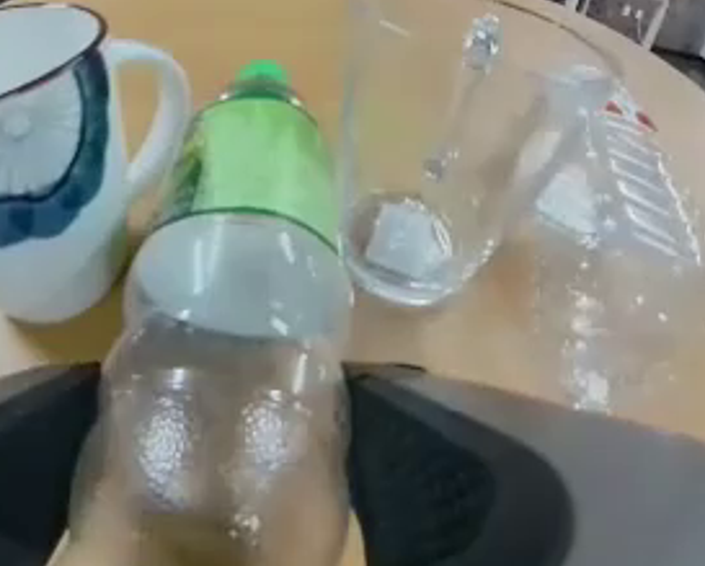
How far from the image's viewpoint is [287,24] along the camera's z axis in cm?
32.4

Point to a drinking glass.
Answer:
(432, 140)

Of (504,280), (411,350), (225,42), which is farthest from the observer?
(225,42)

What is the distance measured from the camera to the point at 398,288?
0.528ft

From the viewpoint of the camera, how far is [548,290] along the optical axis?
17.6cm

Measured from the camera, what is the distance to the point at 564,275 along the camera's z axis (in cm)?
17.5

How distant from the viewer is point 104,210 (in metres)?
0.096

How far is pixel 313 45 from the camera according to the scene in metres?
0.301

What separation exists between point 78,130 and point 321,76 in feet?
0.764

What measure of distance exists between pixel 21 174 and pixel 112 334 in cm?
7.3

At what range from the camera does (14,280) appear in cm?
8.6

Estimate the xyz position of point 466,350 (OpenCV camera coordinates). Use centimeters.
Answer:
(4.3, 2.6, 15.7)

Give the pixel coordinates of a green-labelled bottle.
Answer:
(231, 376)

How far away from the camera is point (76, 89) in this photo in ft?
0.209

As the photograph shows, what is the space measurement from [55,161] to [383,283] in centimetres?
12.4

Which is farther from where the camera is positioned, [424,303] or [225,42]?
[225,42]

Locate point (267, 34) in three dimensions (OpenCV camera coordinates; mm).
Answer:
(-66, -222, 301)

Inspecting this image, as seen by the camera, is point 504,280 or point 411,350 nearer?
point 411,350
